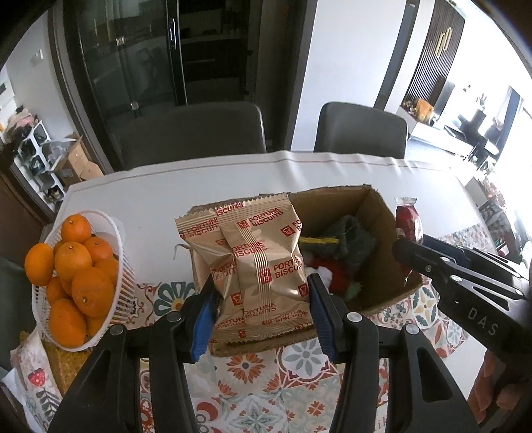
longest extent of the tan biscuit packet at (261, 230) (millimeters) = 78
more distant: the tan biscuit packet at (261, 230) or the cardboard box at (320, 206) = cardboard box
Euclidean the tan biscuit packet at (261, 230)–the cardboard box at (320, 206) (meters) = 0.16
